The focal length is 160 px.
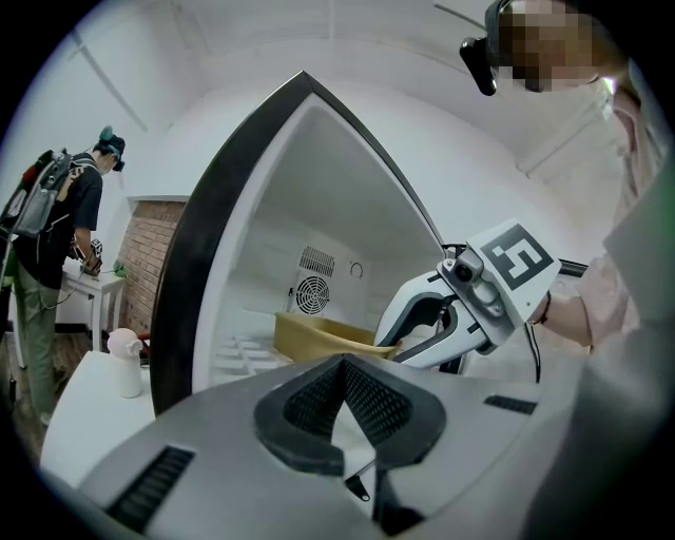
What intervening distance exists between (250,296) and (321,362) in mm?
213

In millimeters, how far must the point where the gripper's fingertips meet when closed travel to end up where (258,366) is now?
101

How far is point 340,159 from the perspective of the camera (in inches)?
5.87

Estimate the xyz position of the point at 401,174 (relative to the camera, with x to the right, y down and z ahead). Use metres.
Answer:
(0.079, -0.122, 0.176)

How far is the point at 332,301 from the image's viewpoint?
372 mm

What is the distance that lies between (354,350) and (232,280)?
22.1 centimetres

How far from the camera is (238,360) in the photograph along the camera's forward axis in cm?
13.4

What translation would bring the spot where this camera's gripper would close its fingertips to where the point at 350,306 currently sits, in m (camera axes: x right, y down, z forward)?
(0.023, 0.041, 0.302)

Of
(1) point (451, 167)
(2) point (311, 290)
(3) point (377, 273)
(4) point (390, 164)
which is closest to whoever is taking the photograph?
(4) point (390, 164)

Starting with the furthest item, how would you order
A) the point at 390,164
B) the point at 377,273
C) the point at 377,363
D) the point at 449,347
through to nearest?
the point at 377,273, the point at 390,164, the point at 449,347, the point at 377,363

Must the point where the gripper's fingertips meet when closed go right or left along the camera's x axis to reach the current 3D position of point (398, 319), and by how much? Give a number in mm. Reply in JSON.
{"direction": "right", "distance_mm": 52}

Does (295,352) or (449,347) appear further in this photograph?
(295,352)

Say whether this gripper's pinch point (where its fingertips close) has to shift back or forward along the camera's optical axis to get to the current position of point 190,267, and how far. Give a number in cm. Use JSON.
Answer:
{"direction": "back", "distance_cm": 5.5}

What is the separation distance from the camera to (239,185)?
2.61 inches

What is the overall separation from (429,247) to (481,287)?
0.19 meters

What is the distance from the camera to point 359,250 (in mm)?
413

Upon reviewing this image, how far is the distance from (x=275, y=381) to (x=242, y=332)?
226 millimetres

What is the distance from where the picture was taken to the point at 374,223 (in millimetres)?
266

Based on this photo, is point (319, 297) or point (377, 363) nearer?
point (377, 363)

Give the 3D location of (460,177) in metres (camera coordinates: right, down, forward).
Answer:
(0.775, -0.594, 0.785)

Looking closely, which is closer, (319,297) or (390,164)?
(390,164)

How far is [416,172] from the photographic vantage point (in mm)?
777

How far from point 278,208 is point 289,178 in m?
0.09

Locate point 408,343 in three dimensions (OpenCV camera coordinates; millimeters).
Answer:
(156, 163, 321)

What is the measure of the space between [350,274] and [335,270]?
5.2cm

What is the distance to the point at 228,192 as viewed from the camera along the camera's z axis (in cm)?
6.3

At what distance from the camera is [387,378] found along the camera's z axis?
7.1cm
